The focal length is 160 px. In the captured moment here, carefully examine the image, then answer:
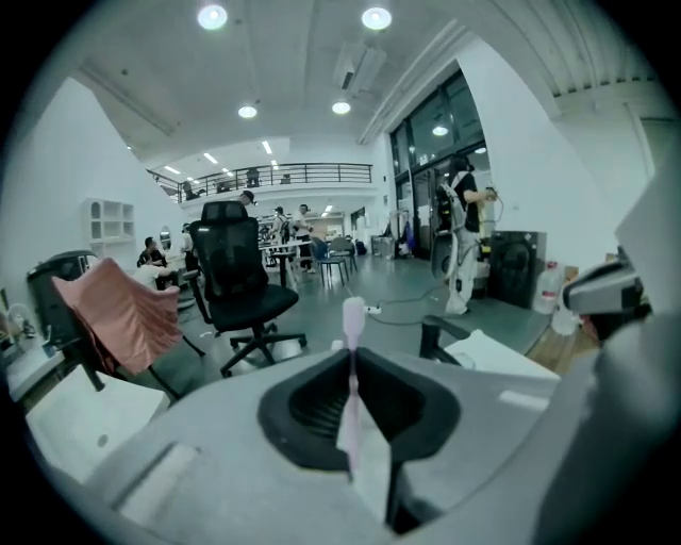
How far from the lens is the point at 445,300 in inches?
69.80

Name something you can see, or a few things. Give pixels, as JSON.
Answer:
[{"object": "thin pink toothbrush", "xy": [351, 314]}]

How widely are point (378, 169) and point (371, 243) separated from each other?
9.164ft

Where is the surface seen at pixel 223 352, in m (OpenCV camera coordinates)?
(-1.033, 0.695, 1.042)

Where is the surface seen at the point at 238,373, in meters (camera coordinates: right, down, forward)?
(-0.755, 0.715, 0.860)

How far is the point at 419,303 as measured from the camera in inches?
69.58

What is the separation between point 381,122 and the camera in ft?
13.710

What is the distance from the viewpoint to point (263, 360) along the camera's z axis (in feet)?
3.307

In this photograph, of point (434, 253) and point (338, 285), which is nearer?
point (434, 253)

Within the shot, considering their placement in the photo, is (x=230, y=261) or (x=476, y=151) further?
(x=476, y=151)

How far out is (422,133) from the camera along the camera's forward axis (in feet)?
11.212

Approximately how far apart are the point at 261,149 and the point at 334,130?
115.50 inches

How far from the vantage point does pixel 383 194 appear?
534.0cm

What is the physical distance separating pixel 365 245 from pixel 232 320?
5.903 m

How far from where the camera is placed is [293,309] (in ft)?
6.041

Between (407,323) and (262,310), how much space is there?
1.223 meters

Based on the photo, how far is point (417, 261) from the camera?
13.280 feet

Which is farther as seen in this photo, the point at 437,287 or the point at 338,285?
the point at 338,285
